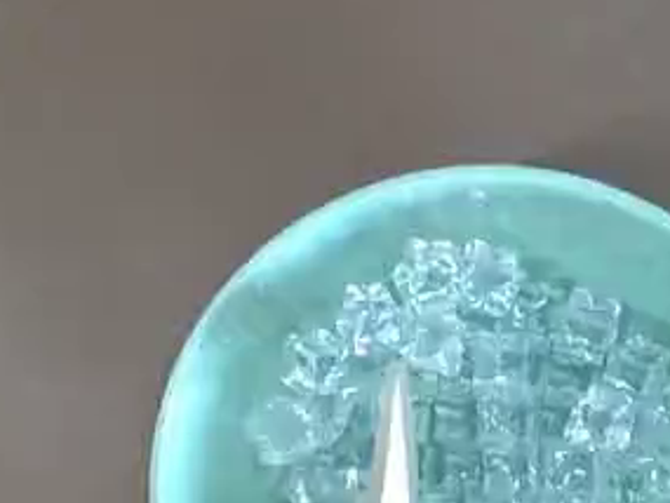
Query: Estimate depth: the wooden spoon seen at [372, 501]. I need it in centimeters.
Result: 16.5 centimeters
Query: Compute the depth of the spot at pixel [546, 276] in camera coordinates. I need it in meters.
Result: 0.299 meters
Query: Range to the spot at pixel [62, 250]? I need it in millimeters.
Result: 376 millimeters
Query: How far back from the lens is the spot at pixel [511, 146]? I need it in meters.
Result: 0.339 meters
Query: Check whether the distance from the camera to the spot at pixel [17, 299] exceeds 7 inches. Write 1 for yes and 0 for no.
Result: 1
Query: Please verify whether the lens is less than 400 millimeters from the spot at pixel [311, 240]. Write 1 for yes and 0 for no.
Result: 1
